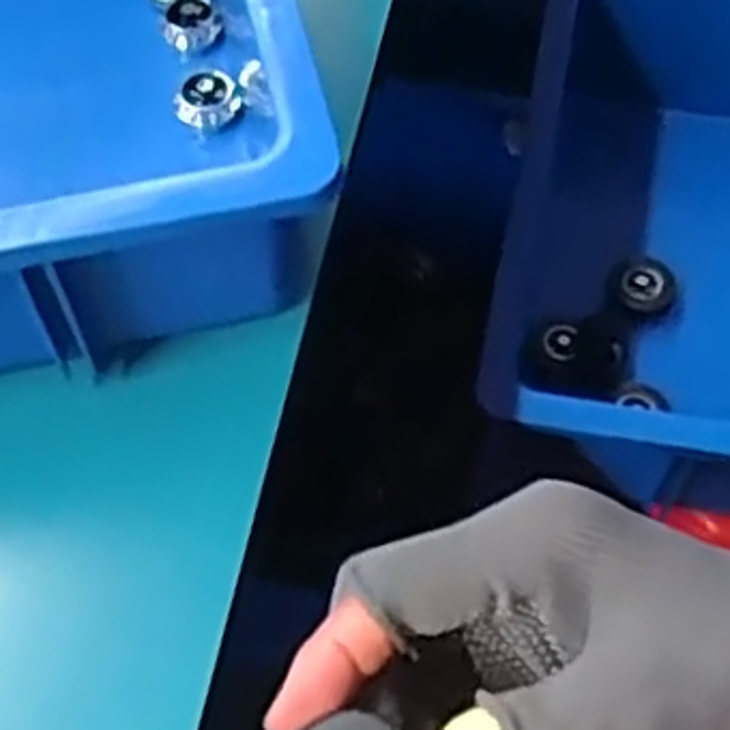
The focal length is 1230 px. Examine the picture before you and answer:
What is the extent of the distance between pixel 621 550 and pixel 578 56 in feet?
1.561

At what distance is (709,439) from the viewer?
566mm

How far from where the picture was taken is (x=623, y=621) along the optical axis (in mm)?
314

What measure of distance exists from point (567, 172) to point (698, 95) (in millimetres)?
109

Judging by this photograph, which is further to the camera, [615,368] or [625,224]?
[625,224]

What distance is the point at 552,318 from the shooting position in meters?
0.705

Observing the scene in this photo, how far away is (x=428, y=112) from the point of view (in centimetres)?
105.1

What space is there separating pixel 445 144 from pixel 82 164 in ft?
1.985

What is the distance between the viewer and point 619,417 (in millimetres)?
574

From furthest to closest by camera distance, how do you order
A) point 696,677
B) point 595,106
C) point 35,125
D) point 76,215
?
point 595,106 → point 35,125 → point 76,215 → point 696,677

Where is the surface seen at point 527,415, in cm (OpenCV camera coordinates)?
(7.5, 2.3, 57.7)

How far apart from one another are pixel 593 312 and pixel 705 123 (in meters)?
0.170

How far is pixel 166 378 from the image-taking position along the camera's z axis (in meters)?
0.441

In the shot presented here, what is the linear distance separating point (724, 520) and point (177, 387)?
13.90 inches

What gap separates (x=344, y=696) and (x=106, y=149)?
0.268 metres

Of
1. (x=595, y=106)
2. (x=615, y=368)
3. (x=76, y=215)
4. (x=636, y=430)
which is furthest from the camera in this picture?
(x=595, y=106)

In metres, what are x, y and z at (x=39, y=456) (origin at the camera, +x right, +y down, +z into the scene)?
(-0.122, 0.034, 0.455)

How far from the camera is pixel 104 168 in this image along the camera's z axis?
19.20 inches

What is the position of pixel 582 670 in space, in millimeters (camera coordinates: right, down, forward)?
(54, 75, 307)

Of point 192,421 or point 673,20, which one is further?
point 673,20

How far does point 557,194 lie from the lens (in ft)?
2.406

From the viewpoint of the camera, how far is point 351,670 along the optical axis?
12.42 inches
